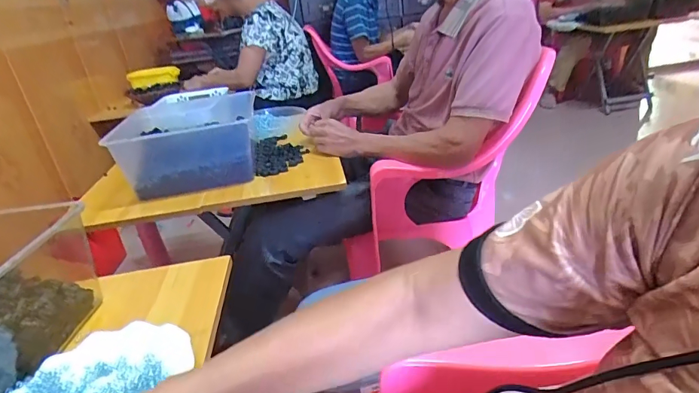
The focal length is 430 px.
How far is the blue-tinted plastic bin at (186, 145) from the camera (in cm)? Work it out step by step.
Endpoints: (99, 145), (253, 118)
Physical size ~ 36.7 cm
Size in pixels = sqrt((253 - 99)**2 + (145 - 118)**2) = 156 px
Depth = focal length * physical size / size in pixels = 430 * 36.7 / 156 = 101.2 cm
